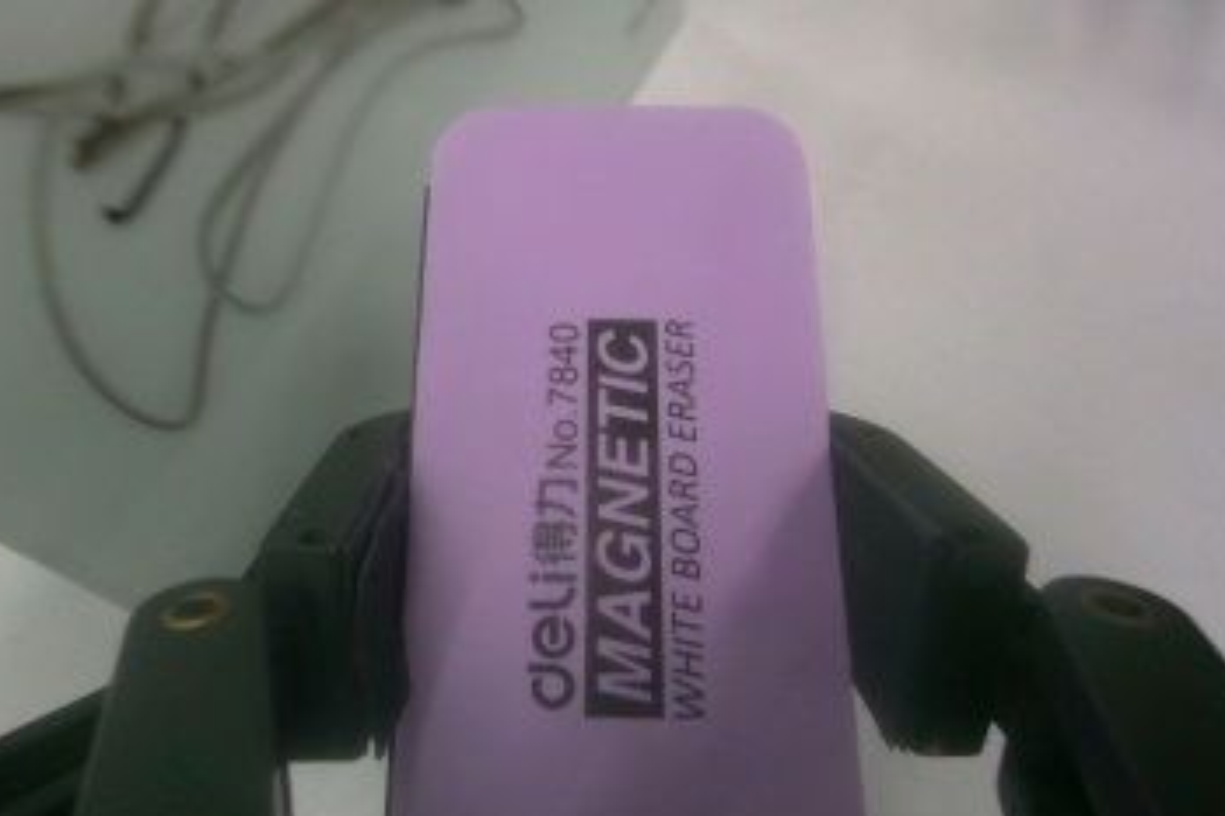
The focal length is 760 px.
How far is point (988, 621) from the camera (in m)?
0.065
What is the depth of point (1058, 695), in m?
0.057
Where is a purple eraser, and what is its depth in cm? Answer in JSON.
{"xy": [631, 709], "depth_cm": 7.4}
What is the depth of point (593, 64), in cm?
19.3
